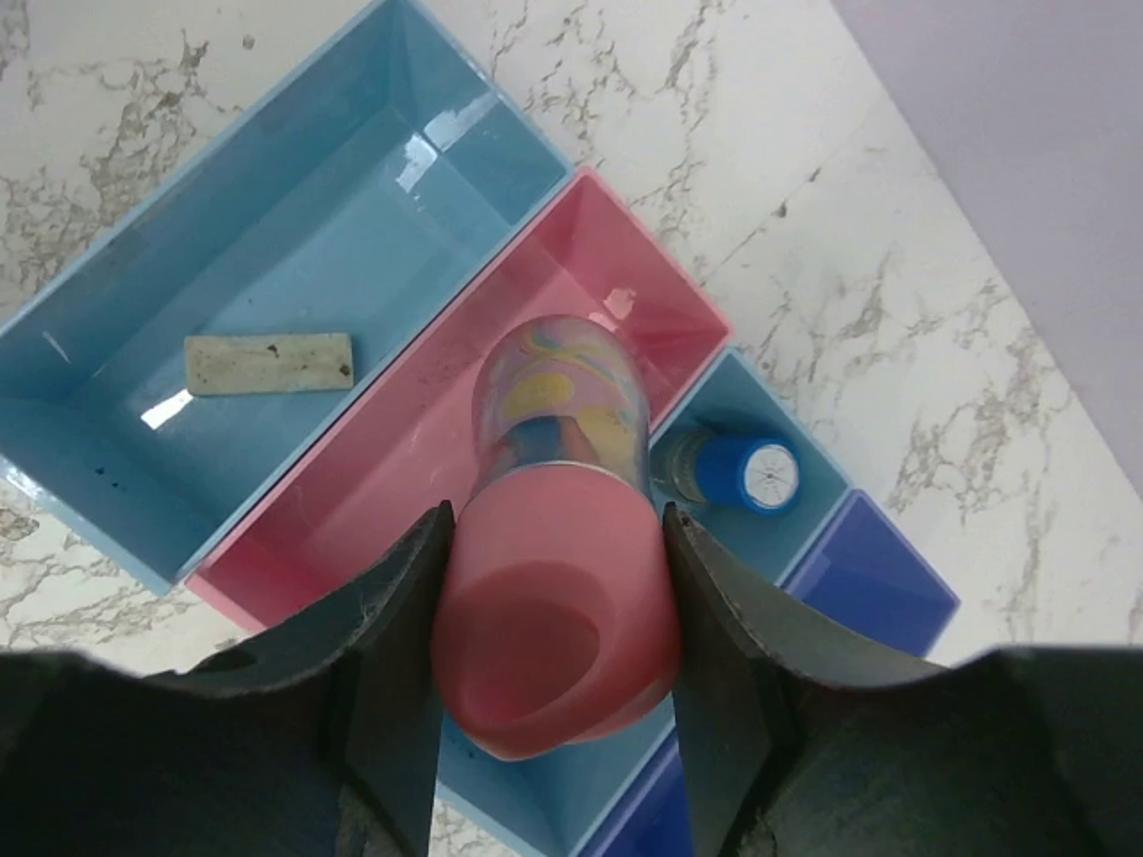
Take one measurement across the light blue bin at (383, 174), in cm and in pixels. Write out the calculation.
Real size ≈ 16.6 cm
Opposite edges: (43, 505), (471, 63)
Apparent size = √((471 - 43)² + (505 - 63)²) = 615 px
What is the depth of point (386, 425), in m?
0.265
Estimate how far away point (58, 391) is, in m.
0.222
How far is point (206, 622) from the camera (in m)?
0.251
